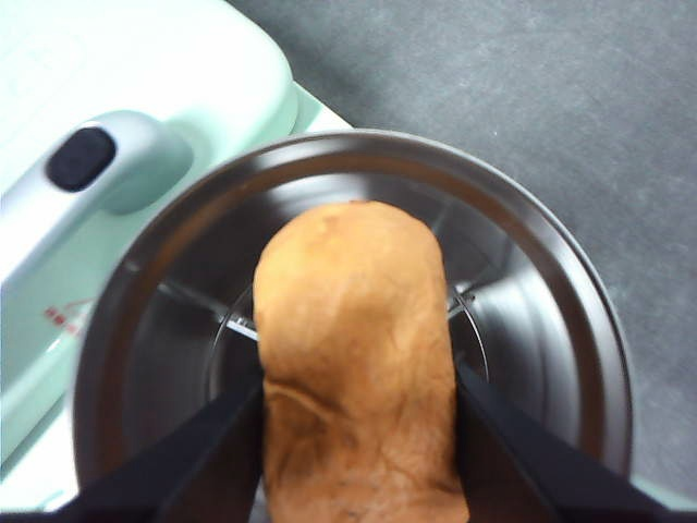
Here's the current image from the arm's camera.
In this image, is the surface at column 3, row 243 over 7 centimeters away from the camera? -> Yes.
Between the potato @ column 354, row 349 and the surface at column 318, row 36, what's closest to the camera? -> potato @ column 354, row 349
Tell me if the surface at column 244, row 305 is beyond 27 centimeters from the camera. -> No.
